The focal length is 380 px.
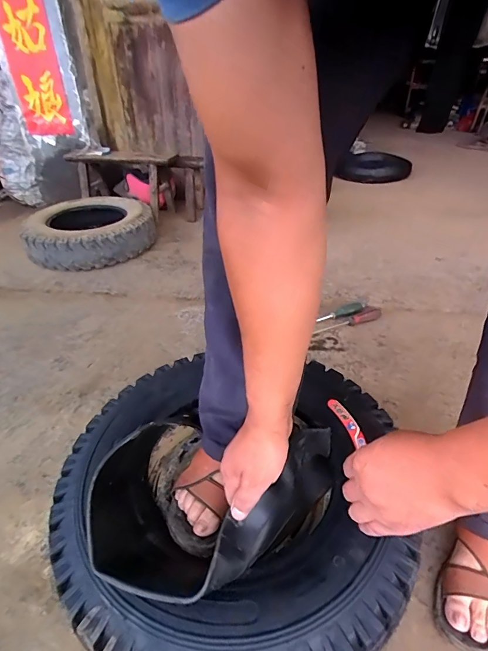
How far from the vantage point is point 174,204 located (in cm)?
203.0

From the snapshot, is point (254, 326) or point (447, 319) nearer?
point (254, 326)

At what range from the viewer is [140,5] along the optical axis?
1.801 m

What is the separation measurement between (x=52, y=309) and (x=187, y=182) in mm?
994

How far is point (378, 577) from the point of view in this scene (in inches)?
17.52

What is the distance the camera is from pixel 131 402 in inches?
27.07

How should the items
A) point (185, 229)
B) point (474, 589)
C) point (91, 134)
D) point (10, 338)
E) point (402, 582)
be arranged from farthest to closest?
point (91, 134) > point (185, 229) > point (10, 338) > point (474, 589) > point (402, 582)

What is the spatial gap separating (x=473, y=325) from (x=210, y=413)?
0.966 metres

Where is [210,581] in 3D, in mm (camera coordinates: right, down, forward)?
(-35, 266, 394)

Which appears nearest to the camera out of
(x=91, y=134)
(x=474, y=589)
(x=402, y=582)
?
(x=402, y=582)

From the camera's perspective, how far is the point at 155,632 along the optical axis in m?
0.412

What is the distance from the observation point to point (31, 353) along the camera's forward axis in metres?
1.118

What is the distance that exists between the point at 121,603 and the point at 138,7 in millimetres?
2310

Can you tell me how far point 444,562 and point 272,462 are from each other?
369 millimetres

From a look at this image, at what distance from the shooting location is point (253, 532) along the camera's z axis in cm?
45.0

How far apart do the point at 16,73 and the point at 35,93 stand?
0.518ft

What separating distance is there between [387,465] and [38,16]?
8.317 feet

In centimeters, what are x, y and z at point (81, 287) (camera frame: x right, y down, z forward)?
(-61.0, -14.2, 142.7)

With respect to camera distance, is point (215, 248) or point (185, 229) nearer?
point (215, 248)

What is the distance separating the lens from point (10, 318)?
4.109ft

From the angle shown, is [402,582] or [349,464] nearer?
[349,464]

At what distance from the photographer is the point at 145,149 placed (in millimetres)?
2236

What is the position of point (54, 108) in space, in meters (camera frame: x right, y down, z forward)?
(-1.039, -1.190, 2.077)
